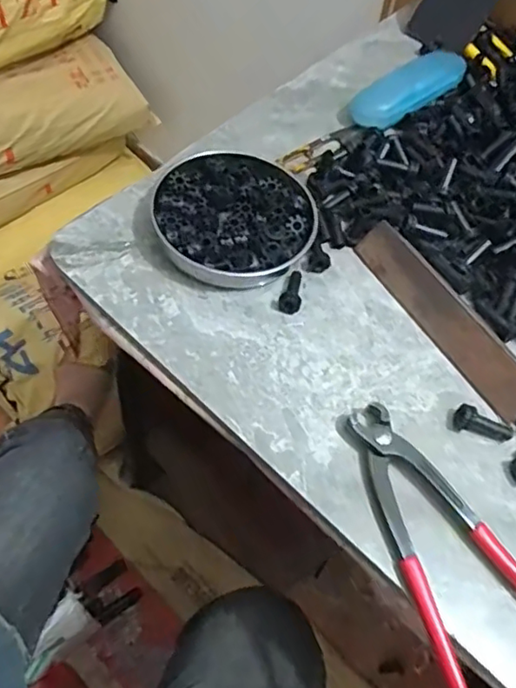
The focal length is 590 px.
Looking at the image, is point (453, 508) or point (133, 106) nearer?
point (453, 508)

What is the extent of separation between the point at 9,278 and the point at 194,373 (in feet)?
3.280

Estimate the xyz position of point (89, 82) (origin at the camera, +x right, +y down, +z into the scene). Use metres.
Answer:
(-0.359, -0.558, 1.178)

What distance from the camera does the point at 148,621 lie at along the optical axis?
3.571 ft

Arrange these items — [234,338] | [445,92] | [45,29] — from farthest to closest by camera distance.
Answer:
[45,29], [445,92], [234,338]

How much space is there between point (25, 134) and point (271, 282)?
0.860 metres

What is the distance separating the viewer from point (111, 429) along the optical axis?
1.096 metres

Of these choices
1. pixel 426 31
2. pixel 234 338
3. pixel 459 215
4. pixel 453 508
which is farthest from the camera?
pixel 426 31

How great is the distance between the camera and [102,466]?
1131mm

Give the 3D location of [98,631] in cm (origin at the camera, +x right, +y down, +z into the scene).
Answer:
(-28.7, 50.6, 106.4)

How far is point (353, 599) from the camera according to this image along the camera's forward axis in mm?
1139

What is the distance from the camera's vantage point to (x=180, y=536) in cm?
112.9

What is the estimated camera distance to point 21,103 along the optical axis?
1.086 meters

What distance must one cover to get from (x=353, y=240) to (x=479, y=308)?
0.384 feet

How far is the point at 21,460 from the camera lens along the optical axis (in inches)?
21.83

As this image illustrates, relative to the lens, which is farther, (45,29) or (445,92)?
(45,29)

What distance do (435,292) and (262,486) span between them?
714mm

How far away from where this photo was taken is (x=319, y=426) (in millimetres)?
440

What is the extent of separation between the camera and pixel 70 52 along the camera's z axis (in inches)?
48.61

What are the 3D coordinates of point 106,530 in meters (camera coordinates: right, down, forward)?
(-0.291, 0.351, 1.124)

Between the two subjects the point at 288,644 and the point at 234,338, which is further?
the point at 288,644

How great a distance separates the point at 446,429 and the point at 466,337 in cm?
7.4

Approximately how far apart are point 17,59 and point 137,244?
0.870 meters
